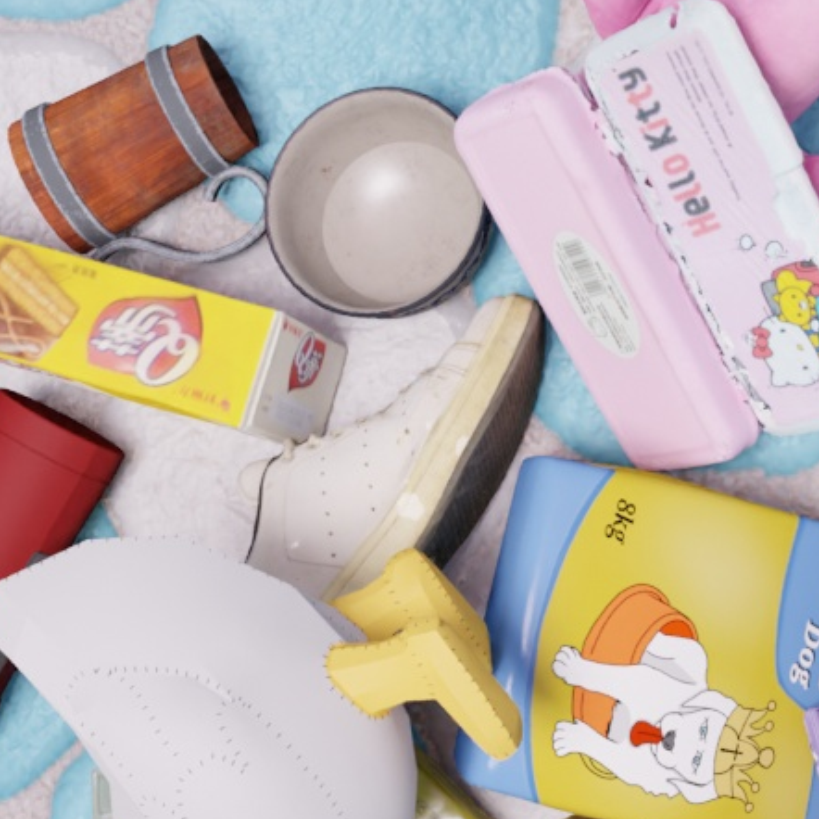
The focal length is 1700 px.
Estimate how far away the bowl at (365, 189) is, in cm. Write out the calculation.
Endpoints: (378, 87), (378, 318)
True span ≈ 11.7 cm
Span in pixels = 318 − 87 = 231 px
Depth = focal length × true span ÷ span in pixels = 1700 × 11.7 ÷ 231 = 86.1 cm
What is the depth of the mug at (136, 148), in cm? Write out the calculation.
Endpoints: (42, 217), (251, 116)
True span ≈ 12.3 cm
Span in pixels = √((251 − 42)² + (217 − 116)²) = 232 px
Depth = focal length × true span ÷ span in pixels = 1700 × 12.3 ÷ 232 = 90.1 cm
